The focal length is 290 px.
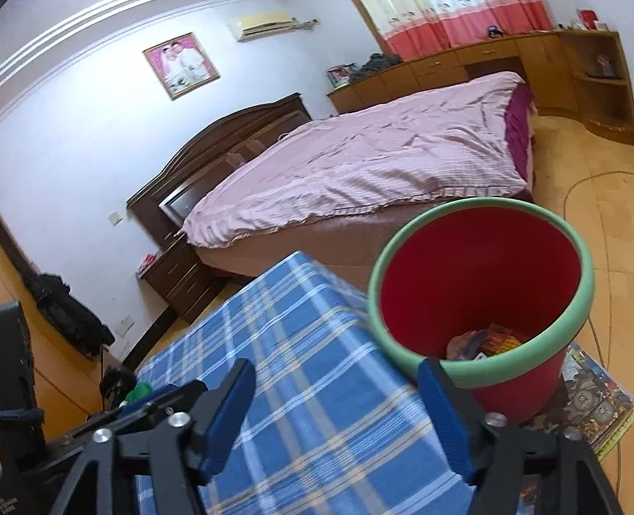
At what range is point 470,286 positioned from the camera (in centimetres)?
37.6

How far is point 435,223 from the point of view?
0.35m

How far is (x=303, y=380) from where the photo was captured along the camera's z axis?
11.25 inches

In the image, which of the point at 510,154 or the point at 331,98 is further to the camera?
the point at 331,98

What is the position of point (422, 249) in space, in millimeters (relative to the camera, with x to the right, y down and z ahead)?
(136, -12, 358)

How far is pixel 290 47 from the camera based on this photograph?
2.83m

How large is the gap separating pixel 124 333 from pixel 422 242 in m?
2.32

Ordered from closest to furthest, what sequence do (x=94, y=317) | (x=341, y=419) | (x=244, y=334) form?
(x=341, y=419) → (x=244, y=334) → (x=94, y=317)

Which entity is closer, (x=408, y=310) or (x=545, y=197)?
(x=408, y=310)

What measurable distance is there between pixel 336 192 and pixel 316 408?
0.73 m

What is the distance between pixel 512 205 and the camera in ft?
0.94

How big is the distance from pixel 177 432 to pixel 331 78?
3968 mm

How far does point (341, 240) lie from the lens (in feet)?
2.91

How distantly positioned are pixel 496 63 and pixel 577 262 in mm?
2792

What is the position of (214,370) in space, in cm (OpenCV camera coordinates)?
(-15.3, 16.2, 38.4)

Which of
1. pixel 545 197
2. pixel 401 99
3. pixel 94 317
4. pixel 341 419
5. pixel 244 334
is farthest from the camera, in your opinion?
pixel 401 99

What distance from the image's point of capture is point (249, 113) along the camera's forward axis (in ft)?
8.28

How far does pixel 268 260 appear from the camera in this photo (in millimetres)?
1312

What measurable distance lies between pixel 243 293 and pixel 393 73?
3.02 metres

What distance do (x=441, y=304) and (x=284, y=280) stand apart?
0.25 m

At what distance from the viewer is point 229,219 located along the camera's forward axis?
148.0 cm

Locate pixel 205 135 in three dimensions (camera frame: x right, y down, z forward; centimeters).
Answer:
(-98.5, -108.4, 225.8)

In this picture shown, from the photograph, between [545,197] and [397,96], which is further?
[397,96]
